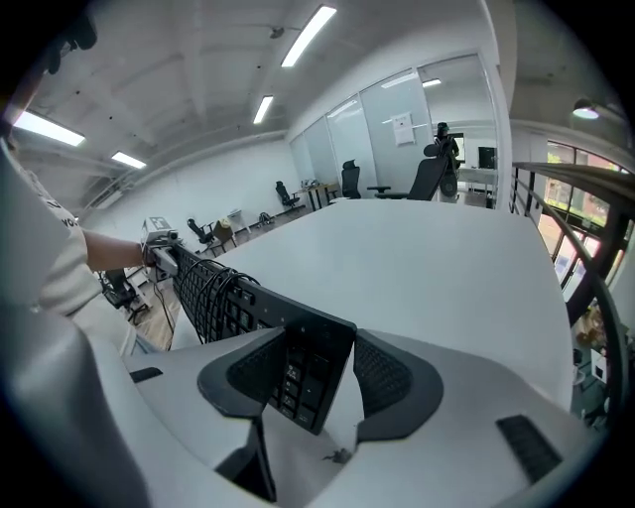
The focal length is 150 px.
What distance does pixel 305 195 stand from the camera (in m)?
5.524

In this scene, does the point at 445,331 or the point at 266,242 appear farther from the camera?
the point at 266,242

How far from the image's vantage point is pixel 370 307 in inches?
8.85

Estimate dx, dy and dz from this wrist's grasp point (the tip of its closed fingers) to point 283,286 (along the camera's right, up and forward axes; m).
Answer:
(-0.073, -0.017, 0.235)

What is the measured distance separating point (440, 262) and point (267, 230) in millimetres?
4320

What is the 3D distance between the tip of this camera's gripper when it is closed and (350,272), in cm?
22.9

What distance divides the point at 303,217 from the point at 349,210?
28.2cm

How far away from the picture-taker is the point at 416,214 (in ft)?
1.641

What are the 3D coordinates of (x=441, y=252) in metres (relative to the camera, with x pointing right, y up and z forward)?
(0.277, 0.009, 0.282)

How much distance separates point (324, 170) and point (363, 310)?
4467 mm

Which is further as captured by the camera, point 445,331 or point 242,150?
point 242,150

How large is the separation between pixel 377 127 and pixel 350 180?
3.701 ft

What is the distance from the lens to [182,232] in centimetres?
381.4

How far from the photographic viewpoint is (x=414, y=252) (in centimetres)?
31.3

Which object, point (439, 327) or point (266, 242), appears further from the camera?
point (266, 242)

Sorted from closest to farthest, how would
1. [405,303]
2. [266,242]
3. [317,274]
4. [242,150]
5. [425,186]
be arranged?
1. [405,303]
2. [317,274]
3. [266,242]
4. [425,186]
5. [242,150]

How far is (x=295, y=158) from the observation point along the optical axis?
4.858 metres

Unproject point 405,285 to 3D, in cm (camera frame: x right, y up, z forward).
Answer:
(15.4, -5.1, 24.1)

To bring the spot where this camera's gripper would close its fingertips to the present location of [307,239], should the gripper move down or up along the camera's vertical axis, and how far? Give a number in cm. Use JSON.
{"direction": "up", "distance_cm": 11.6}

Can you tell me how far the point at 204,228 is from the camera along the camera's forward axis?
415.8cm

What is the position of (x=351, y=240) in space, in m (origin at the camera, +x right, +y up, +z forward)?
(0.105, 0.048, 0.454)

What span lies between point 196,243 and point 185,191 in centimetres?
170.4

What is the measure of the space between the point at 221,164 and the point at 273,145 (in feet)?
6.246

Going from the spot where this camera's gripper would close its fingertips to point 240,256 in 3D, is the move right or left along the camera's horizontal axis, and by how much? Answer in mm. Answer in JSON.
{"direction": "left", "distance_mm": 318}

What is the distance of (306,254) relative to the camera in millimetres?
456

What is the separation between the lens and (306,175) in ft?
15.752

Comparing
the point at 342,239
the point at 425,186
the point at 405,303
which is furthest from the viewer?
the point at 425,186
